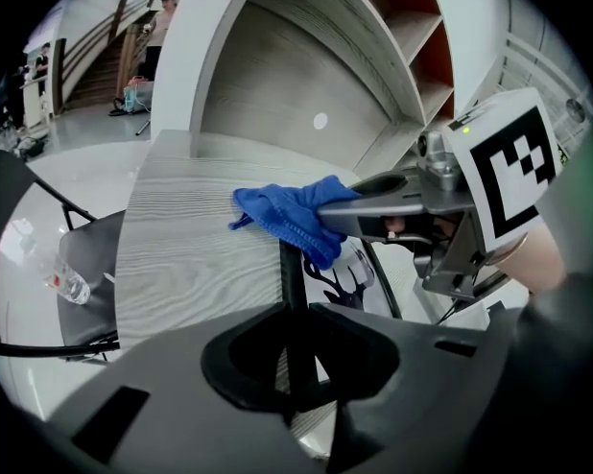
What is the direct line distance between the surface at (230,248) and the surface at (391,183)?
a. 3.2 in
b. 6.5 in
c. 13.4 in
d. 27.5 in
b
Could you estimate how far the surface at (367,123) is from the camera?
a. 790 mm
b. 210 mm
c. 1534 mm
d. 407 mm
d
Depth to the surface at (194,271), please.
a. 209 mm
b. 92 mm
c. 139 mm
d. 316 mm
b
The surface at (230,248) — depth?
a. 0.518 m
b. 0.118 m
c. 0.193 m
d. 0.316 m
b
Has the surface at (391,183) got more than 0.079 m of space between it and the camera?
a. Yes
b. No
a
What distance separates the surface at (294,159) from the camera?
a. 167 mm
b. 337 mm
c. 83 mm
b
